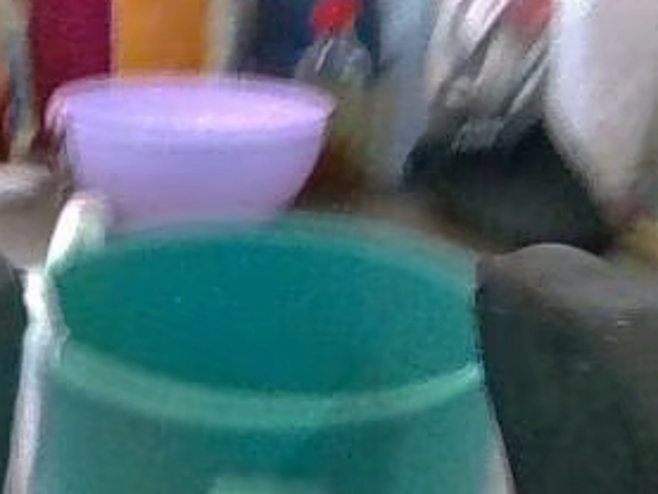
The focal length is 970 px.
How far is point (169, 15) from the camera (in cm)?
55.6
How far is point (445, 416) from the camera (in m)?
0.138
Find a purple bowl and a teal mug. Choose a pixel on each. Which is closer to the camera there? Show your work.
Purple bowl: at (138, 143), depth ≈ 43.1 cm
Teal mug: at (262, 464), depth ≈ 12.8 cm
Compare the depths: 12.8 < 43.1
Closer to the camera: teal mug
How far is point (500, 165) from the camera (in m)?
0.477
